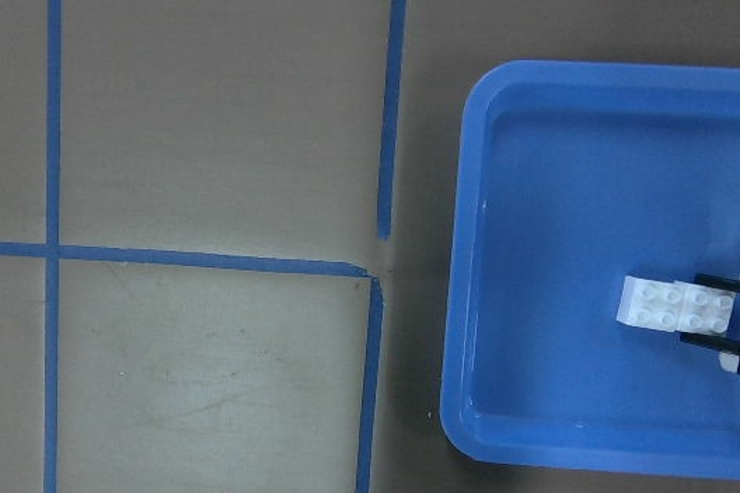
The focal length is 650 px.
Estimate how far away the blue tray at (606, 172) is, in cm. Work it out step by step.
True size ≈ 26.4 cm
Edges: (599, 468), (616, 65)
Apparent size = sqrt((616 - 599)^2 + (468 - 65)^2) = 403 px
Distance = focal length * true size / apparent size = 650 * 26.4 / 403 = 42.6 cm
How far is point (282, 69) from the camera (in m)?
0.453
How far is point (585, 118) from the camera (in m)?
0.440
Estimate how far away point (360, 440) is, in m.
0.482
